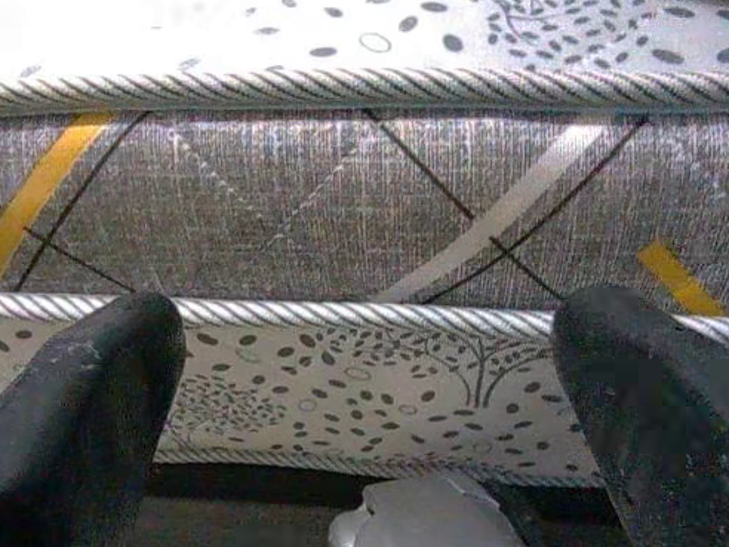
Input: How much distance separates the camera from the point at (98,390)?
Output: Approx. 7 centimeters.
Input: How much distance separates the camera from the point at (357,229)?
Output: Approx. 17 centimeters.
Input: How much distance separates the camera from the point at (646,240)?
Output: Approx. 17 centimeters.
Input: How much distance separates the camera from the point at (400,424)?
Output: Approx. 27 centimeters.
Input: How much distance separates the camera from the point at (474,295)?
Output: Approx. 19 centimeters.
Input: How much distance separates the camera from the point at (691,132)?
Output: Approx. 16 centimeters.
